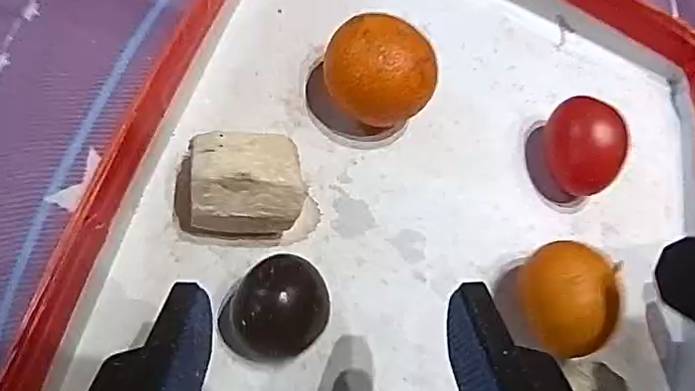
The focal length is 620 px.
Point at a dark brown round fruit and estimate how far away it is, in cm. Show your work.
Position in the image: (280, 302)
Opposite edges: (242, 345), (317, 270)
Size in the image = sqrt((317 - 242)**2 + (345 - 270)**2) = 106 px
Real size ~ 2.7 cm
Distance = focal length * real size / size in the image = 620 * 2.7 / 106 = 15.8 cm
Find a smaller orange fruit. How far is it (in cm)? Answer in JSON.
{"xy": [564, 283], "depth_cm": 15.7}
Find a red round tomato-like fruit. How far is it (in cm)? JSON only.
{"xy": [587, 138], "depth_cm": 19.0}
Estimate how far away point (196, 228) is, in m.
0.17
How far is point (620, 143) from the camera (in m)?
0.19
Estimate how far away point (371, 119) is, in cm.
18.9
